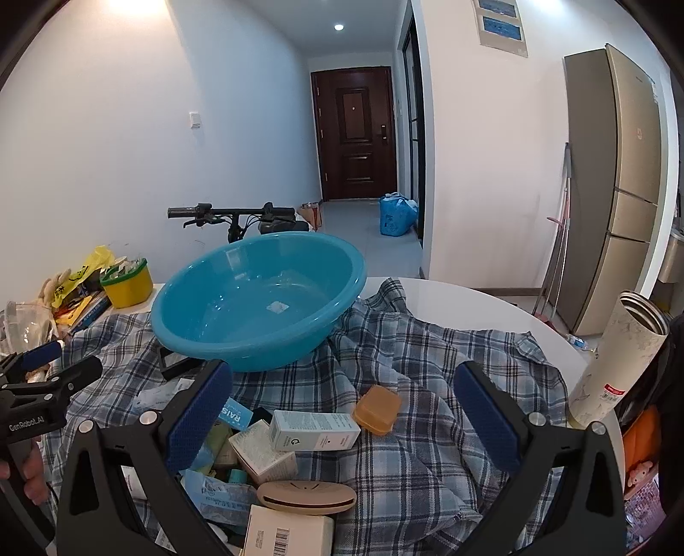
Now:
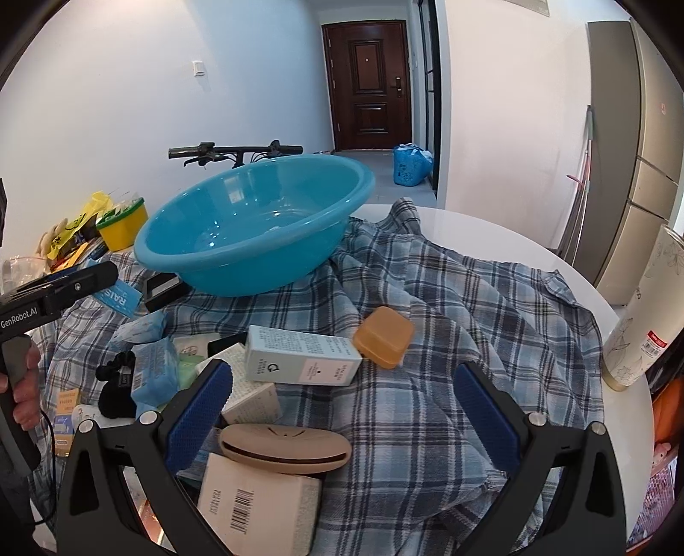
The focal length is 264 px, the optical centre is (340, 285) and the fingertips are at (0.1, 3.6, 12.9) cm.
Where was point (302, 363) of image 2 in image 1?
[317, 437]
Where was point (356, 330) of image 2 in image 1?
[354, 407]
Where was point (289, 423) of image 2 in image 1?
[305, 478]
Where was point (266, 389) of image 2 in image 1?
[289, 456]
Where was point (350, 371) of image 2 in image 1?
[352, 439]
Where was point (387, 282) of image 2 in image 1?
[378, 362]
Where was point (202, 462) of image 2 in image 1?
[244, 511]
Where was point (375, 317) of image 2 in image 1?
[369, 396]
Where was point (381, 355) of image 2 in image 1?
[375, 426]
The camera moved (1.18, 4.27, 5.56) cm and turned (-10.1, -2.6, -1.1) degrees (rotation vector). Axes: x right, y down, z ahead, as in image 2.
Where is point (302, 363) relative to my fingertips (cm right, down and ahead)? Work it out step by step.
In image 1: (317, 437)
Lens distortion: too large to triangulate
Depth by eye ≈ 16.5 cm
Right of the camera = (x − centre x) × depth ÷ focal length = (302 − 340) × 16.5 ÷ 264 = -2.4 cm
Down from the camera = (y − centre y) × depth ÷ focal length = (363 − 285) × 16.5 ÷ 264 = 4.9 cm
From the fingertips = (right, down, depth) − fingertips = (-2.4, 4.9, 16.5) − (0.1, 3.6, 12.9) = (-2.5, 1.3, 3.6) cm
Between the fingers? no
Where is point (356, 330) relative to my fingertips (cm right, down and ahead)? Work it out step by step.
In image 1: (354, 407)
Lens distortion: too large to triangulate
Depth by eye ≈ 20.6 cm
Right of the camera = (x − centre x) × depth ÷ focal length = (356 − 340) × 20.6 ÷ 264 = 1.2 cm
Down from the camera = (y − centre y) × depth ÷ focal length = (330 − 285) × 20.6 ÷ 264 = 3.5 cm
From the fingertips = (right, down, depth) − fingertips = (1.2, 3.5, 20.6) − (0.1, 3.6, 12.9) = (1.1, -0.1, 7.7) cm
Between the fingers? no
